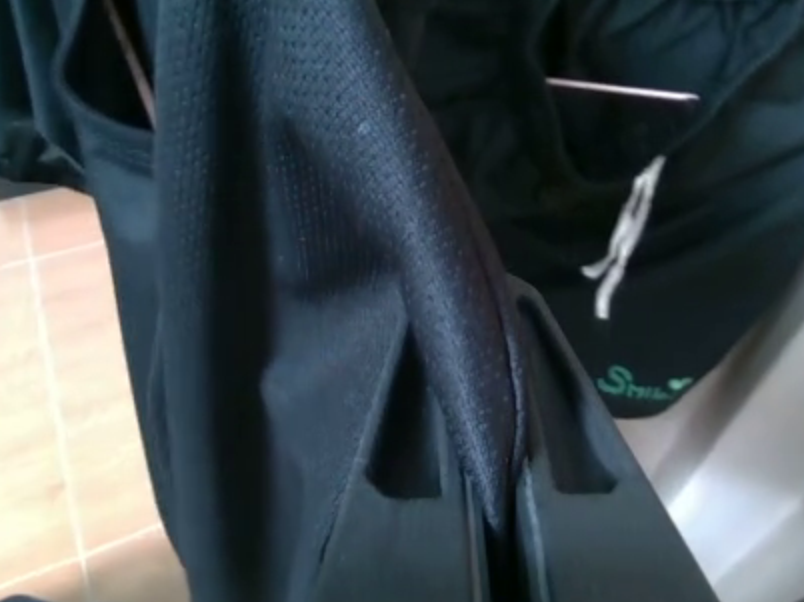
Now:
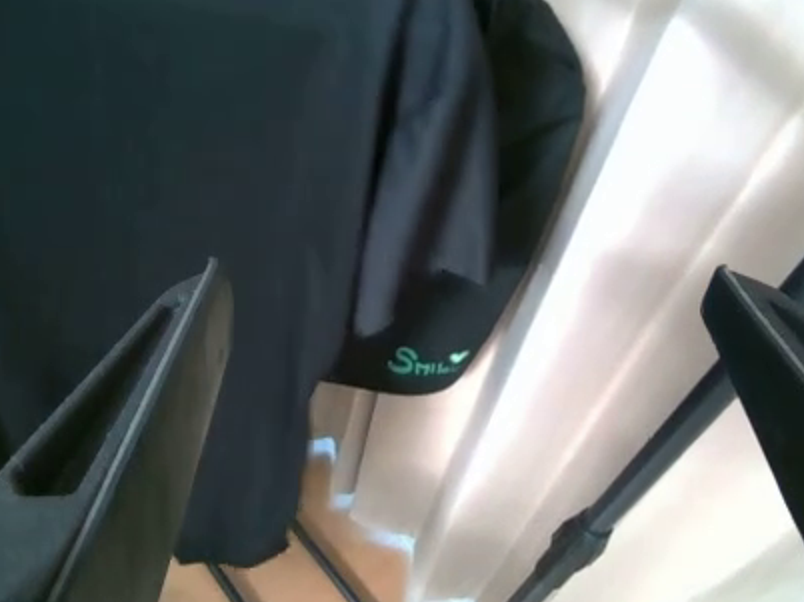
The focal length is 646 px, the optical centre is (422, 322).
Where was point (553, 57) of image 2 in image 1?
out of view
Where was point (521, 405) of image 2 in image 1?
[742, 446]
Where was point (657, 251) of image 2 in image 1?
out of view
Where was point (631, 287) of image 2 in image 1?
out of view
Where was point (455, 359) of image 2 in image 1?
[674, 385]
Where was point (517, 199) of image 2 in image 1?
[782, 216]
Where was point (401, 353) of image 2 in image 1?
[613, 371]
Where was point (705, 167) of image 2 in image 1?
out of view
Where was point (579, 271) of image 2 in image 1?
out of view
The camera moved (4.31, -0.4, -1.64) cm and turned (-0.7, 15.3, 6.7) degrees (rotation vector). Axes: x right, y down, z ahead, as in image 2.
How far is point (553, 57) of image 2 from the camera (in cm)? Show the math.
In image 1: out of view, so can't triangulate
Depth by eye ≈ 46.6 cm
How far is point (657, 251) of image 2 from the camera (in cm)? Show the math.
In image 1: out of view, so can't triangulate
Depth by eye ≈ 55.3 cm
